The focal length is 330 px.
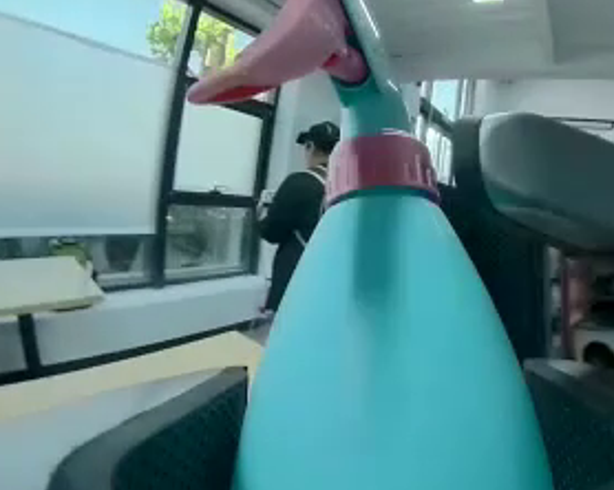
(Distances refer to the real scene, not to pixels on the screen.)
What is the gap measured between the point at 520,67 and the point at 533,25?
0.441 metres

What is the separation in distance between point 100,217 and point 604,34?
410.3 cm

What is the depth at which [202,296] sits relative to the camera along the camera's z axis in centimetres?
260.9

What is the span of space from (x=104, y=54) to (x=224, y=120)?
104.6 centimetres

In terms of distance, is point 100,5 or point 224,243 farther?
point 224,243

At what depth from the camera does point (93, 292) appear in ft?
4.385

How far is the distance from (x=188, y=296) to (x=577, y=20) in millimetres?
3691

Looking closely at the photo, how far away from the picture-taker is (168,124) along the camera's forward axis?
92.89 inches

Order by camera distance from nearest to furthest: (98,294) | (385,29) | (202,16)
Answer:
(98,294) < (202,16) < (385,29)

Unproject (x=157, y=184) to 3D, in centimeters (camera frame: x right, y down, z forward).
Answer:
(-112.7, -43.2, 245.6)

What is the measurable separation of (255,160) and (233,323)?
57.05 inches

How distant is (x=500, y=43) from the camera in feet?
7.828

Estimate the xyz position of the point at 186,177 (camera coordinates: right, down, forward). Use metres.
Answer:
(-0.956, -0.511, 2.595)

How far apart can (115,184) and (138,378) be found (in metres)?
1.878

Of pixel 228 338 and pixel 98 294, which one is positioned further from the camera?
pixel 98 294

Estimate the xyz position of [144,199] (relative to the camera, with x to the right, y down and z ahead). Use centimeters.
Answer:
(-121.2, -31.3, 243.2)

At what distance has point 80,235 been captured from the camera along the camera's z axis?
2156 mm

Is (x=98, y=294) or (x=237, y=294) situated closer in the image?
(x=98, y=294)

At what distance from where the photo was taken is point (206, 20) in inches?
90.70

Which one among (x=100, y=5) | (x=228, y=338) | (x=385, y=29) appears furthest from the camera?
(x=385, y=29)

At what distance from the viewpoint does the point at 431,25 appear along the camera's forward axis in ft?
7.979

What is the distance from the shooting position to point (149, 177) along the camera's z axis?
7.911ft

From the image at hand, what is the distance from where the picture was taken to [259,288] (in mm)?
3034
